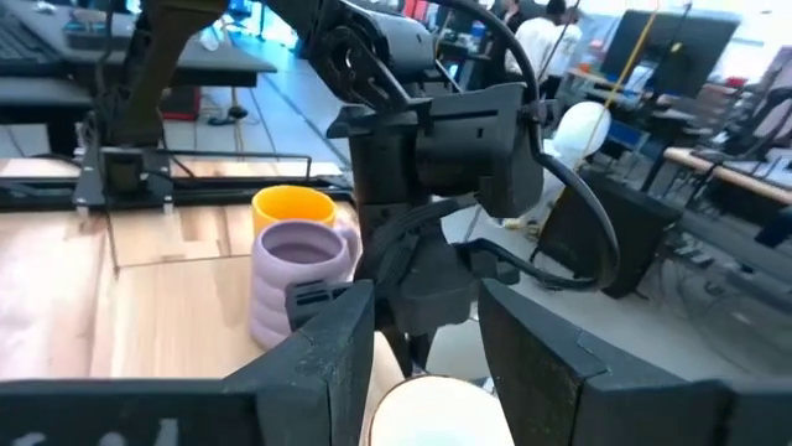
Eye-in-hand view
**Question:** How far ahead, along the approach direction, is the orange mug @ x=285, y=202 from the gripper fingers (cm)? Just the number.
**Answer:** 34.4

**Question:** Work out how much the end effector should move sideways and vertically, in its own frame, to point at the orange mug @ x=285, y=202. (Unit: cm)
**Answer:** 13.4 left, 8.0 down

